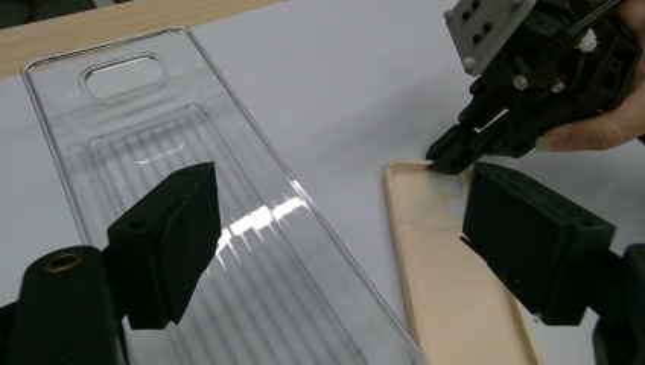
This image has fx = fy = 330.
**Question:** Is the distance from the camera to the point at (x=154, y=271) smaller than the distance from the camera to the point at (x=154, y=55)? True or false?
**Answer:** true

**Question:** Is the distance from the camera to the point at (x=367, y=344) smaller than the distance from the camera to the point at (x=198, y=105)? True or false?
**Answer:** true

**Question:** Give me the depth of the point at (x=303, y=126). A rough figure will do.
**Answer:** 290 mm

